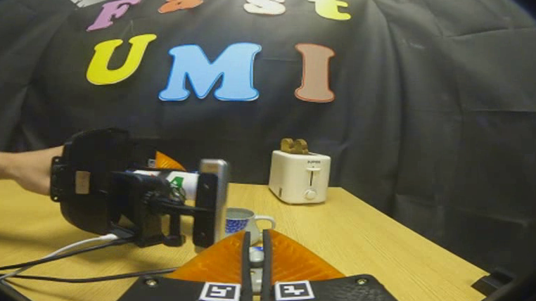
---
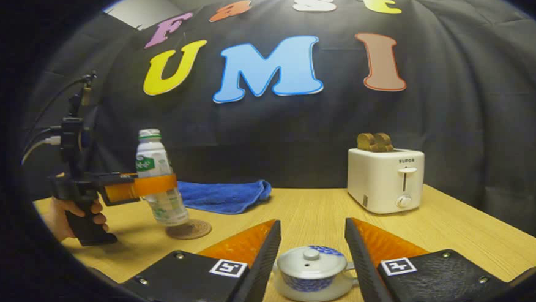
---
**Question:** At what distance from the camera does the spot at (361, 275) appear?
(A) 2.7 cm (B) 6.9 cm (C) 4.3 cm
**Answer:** (B) 6.9 cm

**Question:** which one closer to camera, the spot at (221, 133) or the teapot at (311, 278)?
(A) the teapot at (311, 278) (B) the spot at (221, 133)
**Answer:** (A) the teapot at (311, 278)

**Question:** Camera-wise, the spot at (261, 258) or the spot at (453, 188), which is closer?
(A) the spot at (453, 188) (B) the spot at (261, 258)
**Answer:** (B) the spot at (261, 258)

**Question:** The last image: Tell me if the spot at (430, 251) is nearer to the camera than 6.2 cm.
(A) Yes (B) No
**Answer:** (B) No

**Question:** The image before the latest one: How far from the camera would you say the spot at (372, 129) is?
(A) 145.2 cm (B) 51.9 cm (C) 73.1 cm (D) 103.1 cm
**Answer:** (C) 73.1 cm

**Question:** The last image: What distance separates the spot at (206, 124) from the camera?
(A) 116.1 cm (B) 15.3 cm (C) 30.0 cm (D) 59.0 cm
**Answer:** (D) 59.0 cm

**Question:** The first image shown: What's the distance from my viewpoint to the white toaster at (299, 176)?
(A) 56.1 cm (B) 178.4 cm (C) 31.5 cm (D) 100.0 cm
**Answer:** (A) 56.1 cm

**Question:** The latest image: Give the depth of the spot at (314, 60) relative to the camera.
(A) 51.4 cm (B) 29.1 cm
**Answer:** (A) 51.4 cm

